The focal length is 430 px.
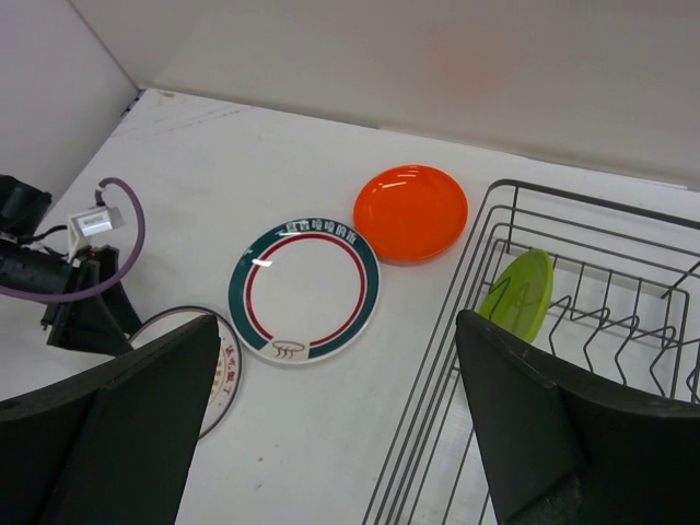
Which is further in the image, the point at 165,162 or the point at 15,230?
the point at 165,162

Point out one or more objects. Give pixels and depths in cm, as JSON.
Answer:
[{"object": "orange plate", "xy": [410, 211], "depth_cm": 58.6}]

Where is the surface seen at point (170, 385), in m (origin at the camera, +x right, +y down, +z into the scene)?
(-0.046, 0.030, 0.108)

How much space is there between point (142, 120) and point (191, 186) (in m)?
0.210

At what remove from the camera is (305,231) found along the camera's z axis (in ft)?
1.932

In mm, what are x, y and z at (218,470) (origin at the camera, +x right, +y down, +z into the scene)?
(-150, 230, 481)

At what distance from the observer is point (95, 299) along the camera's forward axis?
0.483m

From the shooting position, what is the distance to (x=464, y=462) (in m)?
0.444

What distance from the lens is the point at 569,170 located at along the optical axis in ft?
1.902

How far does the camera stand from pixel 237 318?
0.545 metres

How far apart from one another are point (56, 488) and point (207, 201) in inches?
25.02

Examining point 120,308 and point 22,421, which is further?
point 120,308

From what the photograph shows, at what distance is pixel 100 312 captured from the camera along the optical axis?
0.490m

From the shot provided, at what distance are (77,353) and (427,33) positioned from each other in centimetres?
61.1

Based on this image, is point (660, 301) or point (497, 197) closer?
point (660, 301)

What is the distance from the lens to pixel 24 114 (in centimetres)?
69.2

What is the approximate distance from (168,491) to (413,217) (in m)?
0.506

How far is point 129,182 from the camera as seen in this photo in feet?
2.345
